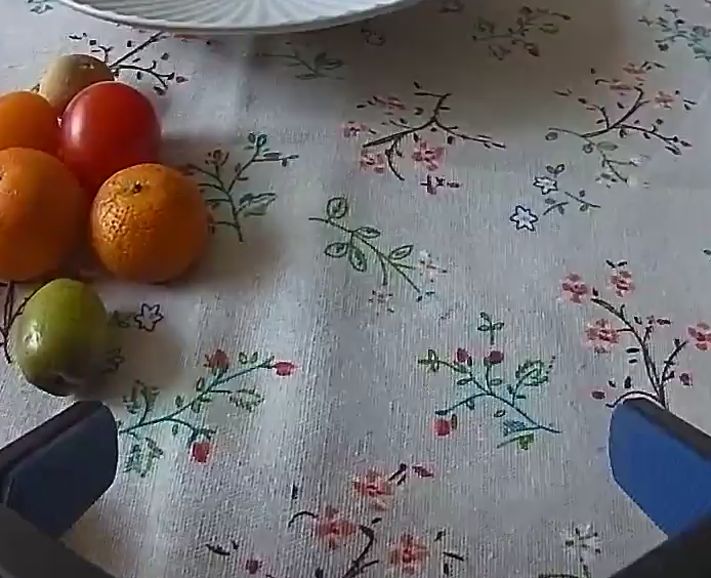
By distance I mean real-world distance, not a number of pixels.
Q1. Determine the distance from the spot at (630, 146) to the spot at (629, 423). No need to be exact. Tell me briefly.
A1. approx 174 millimetres

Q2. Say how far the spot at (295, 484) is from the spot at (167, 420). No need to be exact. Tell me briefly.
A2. Roughly 38 millimetres in a straight line.

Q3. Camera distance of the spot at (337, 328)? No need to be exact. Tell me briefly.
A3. Close to 217 millimetres.

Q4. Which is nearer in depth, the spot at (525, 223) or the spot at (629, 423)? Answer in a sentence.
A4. Pretty sure it's the spot at (629, 423).

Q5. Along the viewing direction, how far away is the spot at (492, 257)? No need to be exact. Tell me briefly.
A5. About 236 millimetres from the camera.

